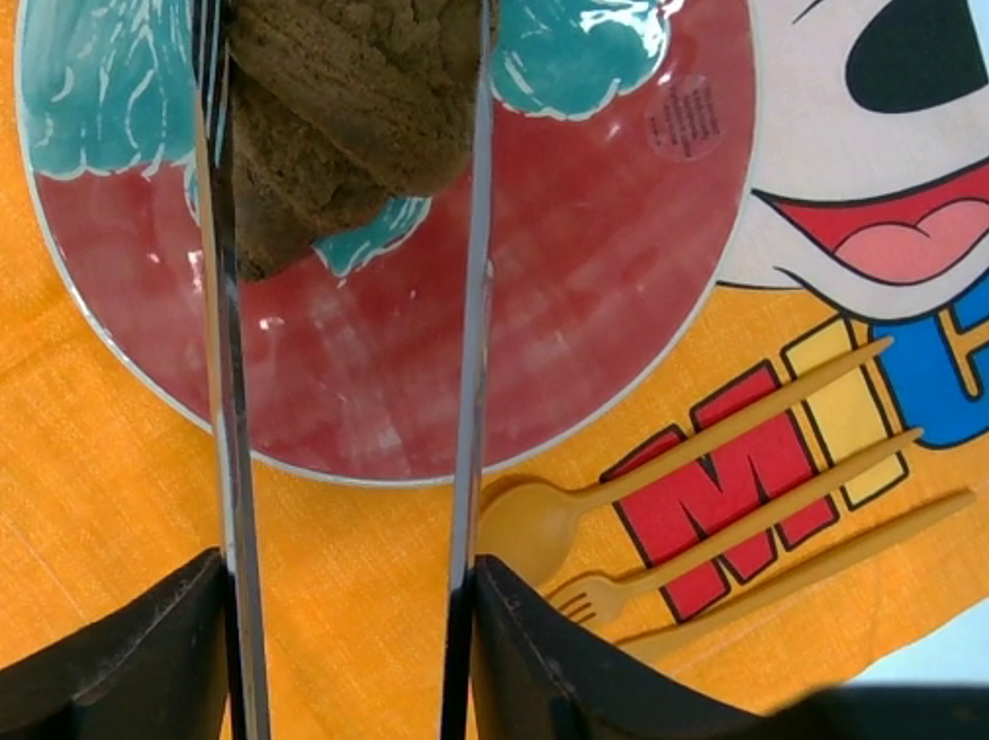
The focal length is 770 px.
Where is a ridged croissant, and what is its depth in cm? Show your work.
Location: (353, 85)
Edges: (234, 138), (469, 138)
Span in pixels = 469 - 234 = 235 px
Actual span ≈ 6.2 cm
Depth = focal length × actual span / span in pixels = 770 × 6.2 / 235 = 20.3 cm
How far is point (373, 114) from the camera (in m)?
0.189
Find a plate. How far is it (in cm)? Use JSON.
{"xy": [627, 94], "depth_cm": 23.7}
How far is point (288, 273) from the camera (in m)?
0.243
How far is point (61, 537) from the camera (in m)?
0.266
